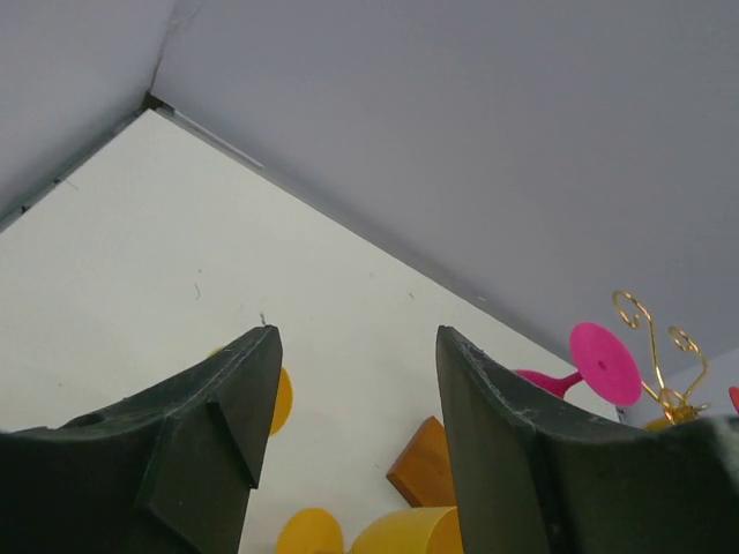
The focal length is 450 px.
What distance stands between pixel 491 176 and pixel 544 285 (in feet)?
0.915

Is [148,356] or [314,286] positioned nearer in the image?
[148,356]

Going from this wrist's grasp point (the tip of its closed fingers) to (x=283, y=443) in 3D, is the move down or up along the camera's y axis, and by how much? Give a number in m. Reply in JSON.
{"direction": "down", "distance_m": 0.174}

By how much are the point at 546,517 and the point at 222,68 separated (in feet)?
2.551

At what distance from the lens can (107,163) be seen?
0.616 metres

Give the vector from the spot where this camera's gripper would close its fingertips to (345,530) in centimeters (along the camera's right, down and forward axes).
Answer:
(-2.7, 25.9, 34.8)

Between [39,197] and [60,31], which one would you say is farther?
[39,197]

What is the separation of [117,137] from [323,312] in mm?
393

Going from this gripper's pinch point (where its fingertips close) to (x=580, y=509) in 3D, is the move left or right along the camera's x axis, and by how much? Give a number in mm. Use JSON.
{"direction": "right", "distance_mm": 29}

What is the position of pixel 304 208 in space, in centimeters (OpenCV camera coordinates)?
(-12.3, -12.8, 79.1)

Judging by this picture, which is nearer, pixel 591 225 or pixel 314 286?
pixel 314 286

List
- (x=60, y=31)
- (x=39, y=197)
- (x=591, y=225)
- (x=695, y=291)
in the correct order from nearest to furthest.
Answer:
(x=60, y=31) < (x=39, y=197) < (x=591, y=225) < (x=695, y=291)

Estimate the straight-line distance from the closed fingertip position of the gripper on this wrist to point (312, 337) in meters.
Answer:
0.503

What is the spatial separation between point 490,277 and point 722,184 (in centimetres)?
40.2

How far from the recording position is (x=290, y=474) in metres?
0.513

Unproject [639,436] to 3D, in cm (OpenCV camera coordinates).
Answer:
(2.4, 1.4, 4.0)

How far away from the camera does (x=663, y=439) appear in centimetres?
3.8

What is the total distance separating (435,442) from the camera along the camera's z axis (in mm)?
632

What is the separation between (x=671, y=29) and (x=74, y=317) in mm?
783

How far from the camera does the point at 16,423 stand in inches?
15.89

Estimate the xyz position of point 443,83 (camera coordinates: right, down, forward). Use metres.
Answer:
(0.101, -0.288, 0.654)

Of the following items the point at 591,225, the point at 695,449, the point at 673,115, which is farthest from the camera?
the point at 591,225

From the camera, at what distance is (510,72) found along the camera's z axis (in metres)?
0.627

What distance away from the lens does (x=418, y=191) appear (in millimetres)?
794

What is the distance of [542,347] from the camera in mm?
964

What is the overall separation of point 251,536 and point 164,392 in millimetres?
446

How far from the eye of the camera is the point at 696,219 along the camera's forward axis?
2.423 ft
